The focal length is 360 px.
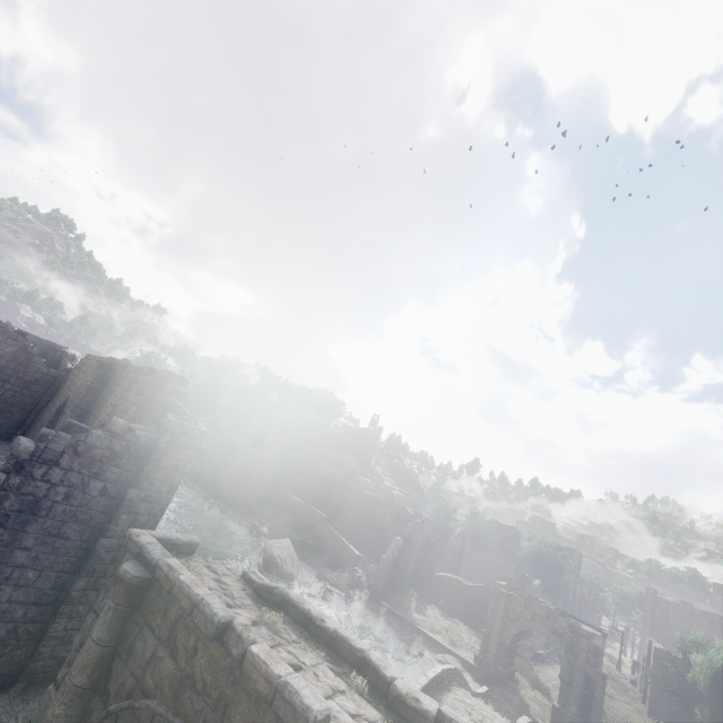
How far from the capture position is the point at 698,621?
56.4m

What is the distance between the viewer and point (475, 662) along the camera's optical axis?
28250 mm

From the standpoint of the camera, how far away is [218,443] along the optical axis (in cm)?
5100

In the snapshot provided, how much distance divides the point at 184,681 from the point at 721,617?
8229 cm

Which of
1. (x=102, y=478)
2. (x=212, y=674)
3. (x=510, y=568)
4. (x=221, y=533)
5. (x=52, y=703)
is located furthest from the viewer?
(x=510, y=568)

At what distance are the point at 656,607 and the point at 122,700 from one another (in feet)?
280

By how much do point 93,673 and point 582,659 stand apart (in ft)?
102

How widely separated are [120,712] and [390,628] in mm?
30729

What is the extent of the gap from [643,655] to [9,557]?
60711 millimetres

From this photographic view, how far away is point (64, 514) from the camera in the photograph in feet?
32.3

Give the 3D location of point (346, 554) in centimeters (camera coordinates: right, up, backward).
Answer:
(-164, -2068, -3881)

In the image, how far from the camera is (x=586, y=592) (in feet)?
257

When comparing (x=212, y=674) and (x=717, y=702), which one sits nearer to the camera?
(x=212, y=674)

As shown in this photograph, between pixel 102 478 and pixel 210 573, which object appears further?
pixel 102 478

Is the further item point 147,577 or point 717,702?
point 717,702

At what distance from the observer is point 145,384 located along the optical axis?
1477 centimetres

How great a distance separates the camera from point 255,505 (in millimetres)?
46844

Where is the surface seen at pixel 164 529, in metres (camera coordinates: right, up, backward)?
(-18.86, -16.05, -34.59)

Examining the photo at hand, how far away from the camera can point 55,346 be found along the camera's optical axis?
31828 millimetres

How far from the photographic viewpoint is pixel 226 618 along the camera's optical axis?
562 cm

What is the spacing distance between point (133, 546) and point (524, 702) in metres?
31.8

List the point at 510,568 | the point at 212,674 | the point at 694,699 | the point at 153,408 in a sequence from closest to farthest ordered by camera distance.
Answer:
1. the point at 212,674
2. the point at 153,408
3. the point at 694,699
4. the point at 510,568

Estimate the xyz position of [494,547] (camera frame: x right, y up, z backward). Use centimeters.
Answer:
(2715, -3801, -7394)
